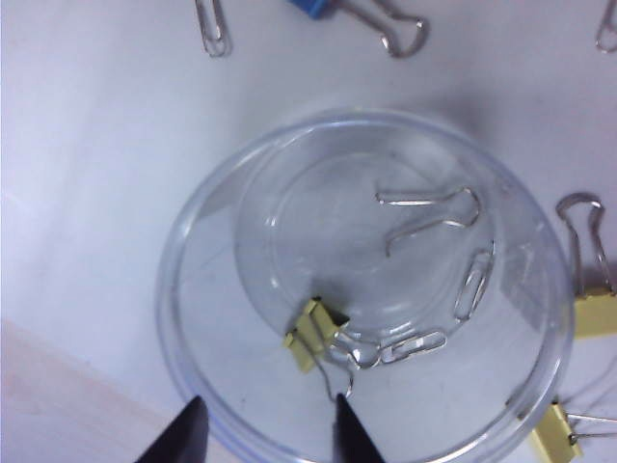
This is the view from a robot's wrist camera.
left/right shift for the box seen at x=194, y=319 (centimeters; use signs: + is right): -4
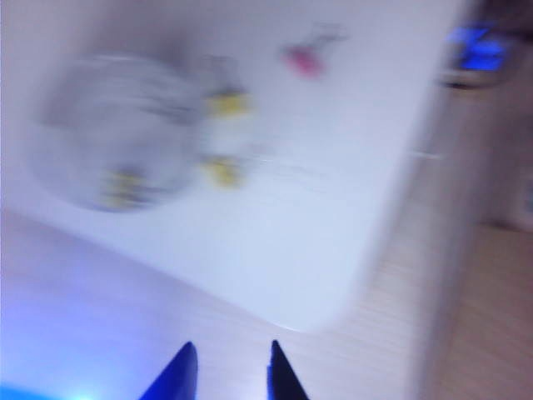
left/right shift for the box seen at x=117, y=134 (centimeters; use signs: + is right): -11
